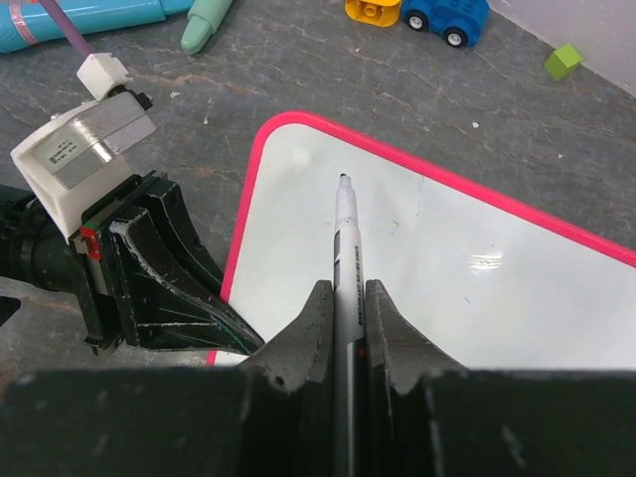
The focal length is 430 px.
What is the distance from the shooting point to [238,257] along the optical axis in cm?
27.2

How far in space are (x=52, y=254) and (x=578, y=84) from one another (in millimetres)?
533

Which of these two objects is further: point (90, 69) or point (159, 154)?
point (159, 154)

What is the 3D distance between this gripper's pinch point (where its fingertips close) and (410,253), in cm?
8.6

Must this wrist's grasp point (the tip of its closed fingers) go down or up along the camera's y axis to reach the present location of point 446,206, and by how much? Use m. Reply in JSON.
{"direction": "up", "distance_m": 0.034}

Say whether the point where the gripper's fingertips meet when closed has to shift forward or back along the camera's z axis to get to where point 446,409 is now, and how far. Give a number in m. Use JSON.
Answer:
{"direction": "back", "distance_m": 0.114}

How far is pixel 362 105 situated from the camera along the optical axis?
0.464 meters

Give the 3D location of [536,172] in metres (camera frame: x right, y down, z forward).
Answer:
(0.234, -0.071, 0.439)

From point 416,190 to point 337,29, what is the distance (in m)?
0.356

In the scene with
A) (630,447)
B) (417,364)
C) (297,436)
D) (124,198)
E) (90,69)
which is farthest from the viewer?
(124,198)

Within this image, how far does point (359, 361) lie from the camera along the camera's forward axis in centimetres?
10.6

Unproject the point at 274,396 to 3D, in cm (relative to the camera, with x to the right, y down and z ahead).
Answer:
(-0.4, 1.5, 4.2)

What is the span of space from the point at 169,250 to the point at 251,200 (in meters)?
0.066

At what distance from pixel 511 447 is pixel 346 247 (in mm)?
119

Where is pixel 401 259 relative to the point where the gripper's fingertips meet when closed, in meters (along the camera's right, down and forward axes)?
(0.033, -0.006, 0.081)

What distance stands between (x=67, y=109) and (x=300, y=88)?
242 mm

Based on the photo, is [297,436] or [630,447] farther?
[297,436]

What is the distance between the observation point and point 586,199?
42.9 cm

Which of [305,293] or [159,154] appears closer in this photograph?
[305,293]

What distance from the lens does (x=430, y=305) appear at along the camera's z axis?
23.4 cm

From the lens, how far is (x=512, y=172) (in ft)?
1.441

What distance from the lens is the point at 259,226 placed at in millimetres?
256

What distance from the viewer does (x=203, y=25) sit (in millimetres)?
467

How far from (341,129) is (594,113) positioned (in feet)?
1.303

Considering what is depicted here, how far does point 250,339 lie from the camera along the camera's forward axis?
0.284m

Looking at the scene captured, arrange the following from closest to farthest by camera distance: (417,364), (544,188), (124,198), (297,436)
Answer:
(297,436) → (417,364) → (124,198) → (544,188)

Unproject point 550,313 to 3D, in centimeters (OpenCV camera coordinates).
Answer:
(11.9, 3.8, 20.8)
